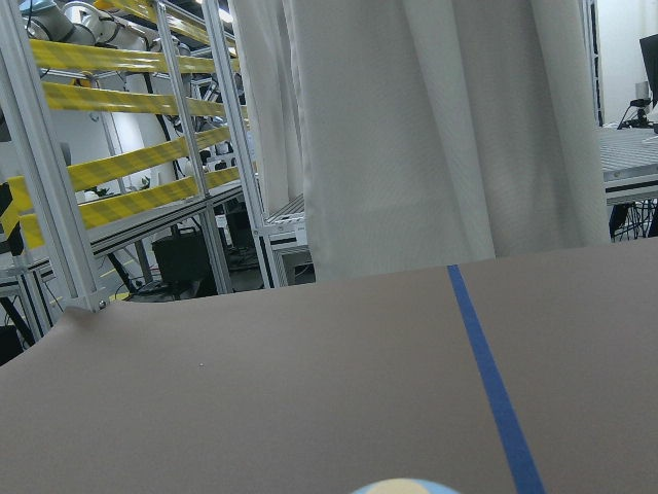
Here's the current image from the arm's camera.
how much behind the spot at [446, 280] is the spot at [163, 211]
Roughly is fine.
58 inches

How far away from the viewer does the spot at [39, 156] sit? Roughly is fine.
18 inches

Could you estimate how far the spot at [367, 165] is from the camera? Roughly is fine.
40 inches

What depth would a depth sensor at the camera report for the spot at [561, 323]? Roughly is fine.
12 inches

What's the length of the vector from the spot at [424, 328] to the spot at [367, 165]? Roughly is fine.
28 inches

